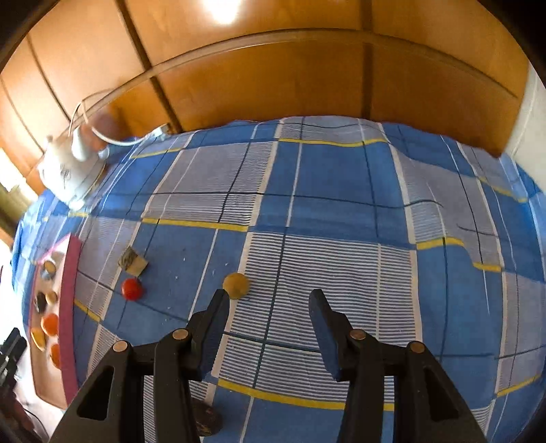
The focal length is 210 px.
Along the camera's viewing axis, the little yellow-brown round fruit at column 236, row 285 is 17.5 cm out.
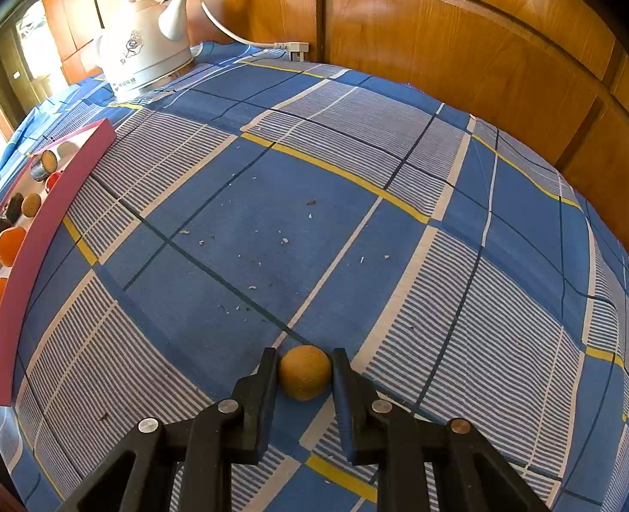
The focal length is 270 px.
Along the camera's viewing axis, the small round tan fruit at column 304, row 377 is 10.0 cm out.
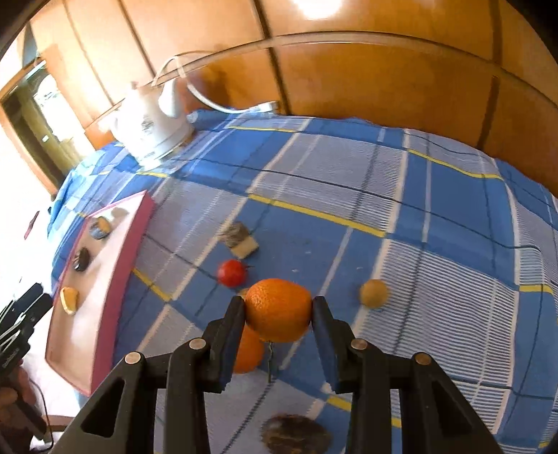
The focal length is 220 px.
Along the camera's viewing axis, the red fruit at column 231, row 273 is 19.0 cm out.
